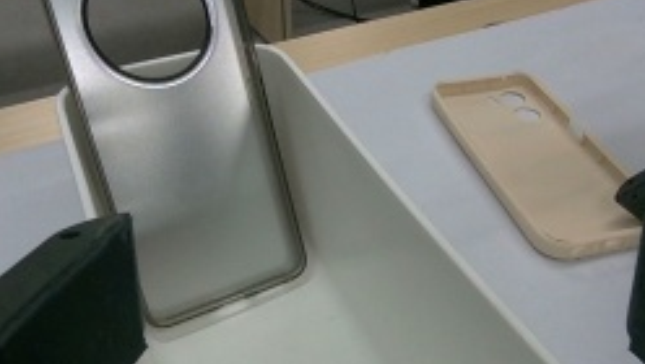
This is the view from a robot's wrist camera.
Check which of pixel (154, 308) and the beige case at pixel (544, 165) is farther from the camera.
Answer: The beige case at pixel (544, 165).
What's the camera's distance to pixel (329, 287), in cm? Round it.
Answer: 26 centimetres.
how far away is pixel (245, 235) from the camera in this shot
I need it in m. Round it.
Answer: 0.26 metres.
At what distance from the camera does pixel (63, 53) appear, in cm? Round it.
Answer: 23 centimetres.
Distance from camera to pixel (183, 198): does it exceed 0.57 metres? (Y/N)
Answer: N.
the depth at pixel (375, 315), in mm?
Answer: 226 millimetres.
